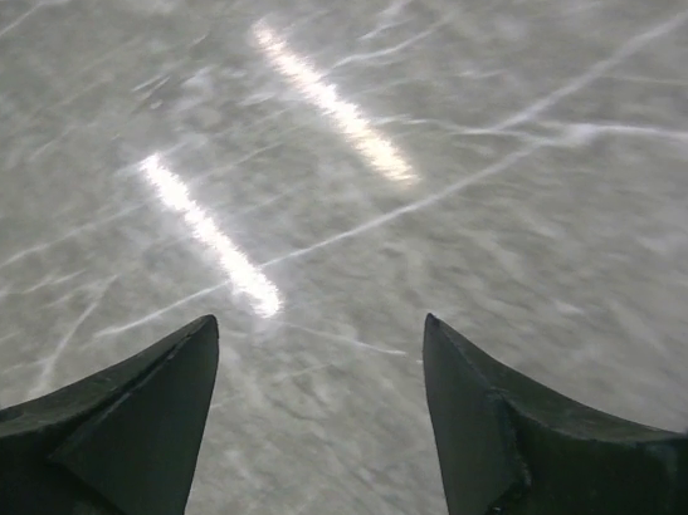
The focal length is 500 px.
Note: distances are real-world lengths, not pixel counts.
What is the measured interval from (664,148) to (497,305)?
0.129 metres

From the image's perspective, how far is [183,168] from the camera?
13.63 inches

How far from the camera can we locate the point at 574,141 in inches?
11.58

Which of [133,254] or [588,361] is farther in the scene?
[133,254]

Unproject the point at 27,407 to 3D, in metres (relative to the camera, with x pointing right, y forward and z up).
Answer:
(-0.053, 0.081, -0.025)

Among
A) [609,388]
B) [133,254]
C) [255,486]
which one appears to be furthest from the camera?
[133,254]

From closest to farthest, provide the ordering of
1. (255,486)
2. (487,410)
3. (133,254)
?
1. (487,410)
2. (255,486)
3. (133,254)

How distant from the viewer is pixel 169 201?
34.7cm

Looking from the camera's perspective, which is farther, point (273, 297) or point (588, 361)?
point (273, 297)

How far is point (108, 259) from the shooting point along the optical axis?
35.6 cm

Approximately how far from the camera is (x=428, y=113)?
0.313m

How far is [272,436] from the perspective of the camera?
12.77 inches

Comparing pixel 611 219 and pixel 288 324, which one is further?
pixel 288 324

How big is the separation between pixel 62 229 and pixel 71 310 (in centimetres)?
6.2

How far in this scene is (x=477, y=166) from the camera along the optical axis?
1.001 ft

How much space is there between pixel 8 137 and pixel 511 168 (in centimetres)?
37.4

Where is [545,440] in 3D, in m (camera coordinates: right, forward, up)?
(0.026, 0.063, -0.023)

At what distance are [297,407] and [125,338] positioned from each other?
0.136 metres

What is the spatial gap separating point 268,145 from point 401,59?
0.102 m

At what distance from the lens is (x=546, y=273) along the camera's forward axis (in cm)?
29.4

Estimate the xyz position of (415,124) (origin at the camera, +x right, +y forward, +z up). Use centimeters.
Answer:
(4.5, 31.4, 8.4)

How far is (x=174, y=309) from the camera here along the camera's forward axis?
13.51 inches
